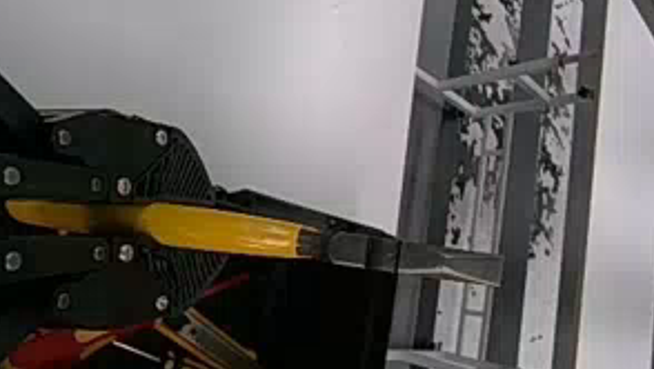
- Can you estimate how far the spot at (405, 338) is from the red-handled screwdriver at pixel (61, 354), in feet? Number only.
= 5
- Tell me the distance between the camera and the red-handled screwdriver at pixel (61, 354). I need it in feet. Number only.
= 1
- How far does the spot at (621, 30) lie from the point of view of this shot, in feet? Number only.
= 4
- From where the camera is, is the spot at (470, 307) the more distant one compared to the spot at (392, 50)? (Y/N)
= Y
